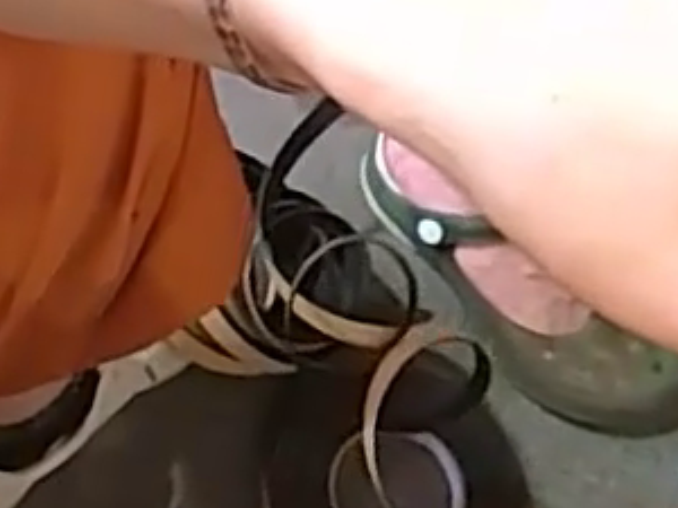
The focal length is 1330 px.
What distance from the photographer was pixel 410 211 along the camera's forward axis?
832 mm

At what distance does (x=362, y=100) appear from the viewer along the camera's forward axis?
240 mm

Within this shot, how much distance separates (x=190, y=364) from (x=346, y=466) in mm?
108

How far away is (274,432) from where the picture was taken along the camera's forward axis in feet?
2.600

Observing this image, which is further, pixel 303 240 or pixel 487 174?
pixel 303 240

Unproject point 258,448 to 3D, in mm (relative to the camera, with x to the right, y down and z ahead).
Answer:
(-47, 115, 790)

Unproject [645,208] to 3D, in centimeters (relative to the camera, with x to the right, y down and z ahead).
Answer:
(4.5, -0.7, 21.8)

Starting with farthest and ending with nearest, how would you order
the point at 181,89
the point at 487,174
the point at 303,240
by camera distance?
the point at 303,240 → the point at 181,89 → the point at 487,174

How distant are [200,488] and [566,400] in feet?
0.738

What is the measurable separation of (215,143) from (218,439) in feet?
0.923

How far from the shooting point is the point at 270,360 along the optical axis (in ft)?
2.491

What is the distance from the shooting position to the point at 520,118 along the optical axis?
0.730 feet

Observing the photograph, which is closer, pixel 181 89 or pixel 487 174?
pixel 487 174

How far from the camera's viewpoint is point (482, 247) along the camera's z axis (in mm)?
814

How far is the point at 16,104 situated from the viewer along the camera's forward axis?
41.2 cm

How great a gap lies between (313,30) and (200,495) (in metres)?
0.571

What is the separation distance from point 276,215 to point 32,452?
0.212 meters

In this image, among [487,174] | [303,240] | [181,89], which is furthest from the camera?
[303,240]

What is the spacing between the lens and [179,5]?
27.9 cm

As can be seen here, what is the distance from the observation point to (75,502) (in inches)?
30.14

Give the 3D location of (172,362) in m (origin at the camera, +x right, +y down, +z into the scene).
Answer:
(-0.095, 0.062, 0.764)
